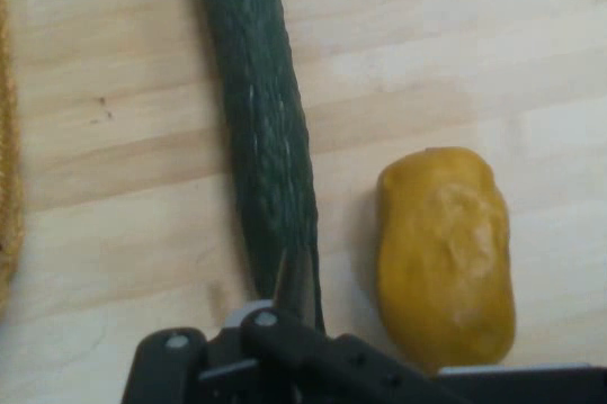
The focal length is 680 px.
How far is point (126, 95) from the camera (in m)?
0.330
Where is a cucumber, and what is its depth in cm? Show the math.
Pixel: (249, 68)
Opposite edges: (223, 108), (299, 93)
Apparent span = √((299 - 223)² + (108 - 93)²) = 77 px
Actual span ≈ 3.4 cm
Distance from the camera = focal length · actual span / apparent span = 680 · 3.4 / 77 = 30.0 cm
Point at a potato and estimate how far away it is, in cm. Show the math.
Pixel: (446, 254)
Opposite edges: (376, 264), (509, 255)
Apparent span = √((509 - 376)² + (264 - 255)²) = 133 px
Actual span ≈ 5.2 cm
Distance from the camera = focal length · actual span / apparent span = 680 · 5.2 / 133 = 26.6 cm
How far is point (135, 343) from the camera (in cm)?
29.9
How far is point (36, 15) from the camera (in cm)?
34.1
